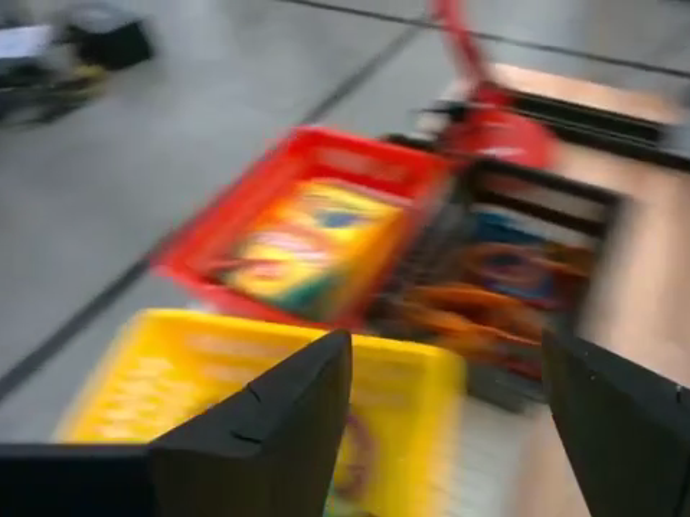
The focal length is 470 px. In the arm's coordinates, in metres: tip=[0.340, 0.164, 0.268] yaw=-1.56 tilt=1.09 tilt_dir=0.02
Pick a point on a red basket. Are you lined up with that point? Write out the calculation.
Red basket: pixel (398, 172)
Spot straight below the gripper: (443, 480)
Gap right in the image ~ -0.020 m
Gap up in the image ~ 0.201 m
Image right, in the arm's axes = (cos(yaw), sin(yaw)) = (cos(-1.56), sin(-1.56)) = (0.011, -1.000)
Image up, in the arm's axes = (-sin(yaw), cos(yaw)) = (1.000, 0.011)
Move = gap right * image right + gap up * image up = -0.020 * (0.011, -1.000) + 0.201 * (1.000, 0.011) = (0.201, 0.022) m
Target = tip + move = (0.340, 0.164) + (0.201, 0.022) = (0.541, 0.186) m
Distance to move = sqrt(0.201**2 + 0.022**2) = 0.202 m
Lined up (within 0.02 m)? 0.202 >= 0.02, so no
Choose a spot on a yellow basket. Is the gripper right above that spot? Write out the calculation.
Yellow basket: pixel (187, 354)
Spot straight below the gripper: (443, 480)
Gap right in the image ~ -0.127 m
Gap up in the image ~ 0.066 m
Image right, in the arm's axes = (cos(yaw), sin(yaw)) = (cos(-1.56), sin(-1.56)) = (0.011, -1.000)
Image up, in the arm's axes = (-sin(yaw), cos(yaw)) = (1.000, 0.011)
Move = gap right * image right + gap up * image up = -0.127 * (0.011, -1.000) + 0.066 * (1.000, 0.011) = (0.065, 0.128) m
Target = tip + move = (0.340, 0.164) + (0.065, 0.128) = (0.405, 0.292) m
Distance to move = sqrt(0.065**2 + 0.128**2) = 0.144 m
Lined up (within 0.02 m)? 0.144 >= 0.02, so no
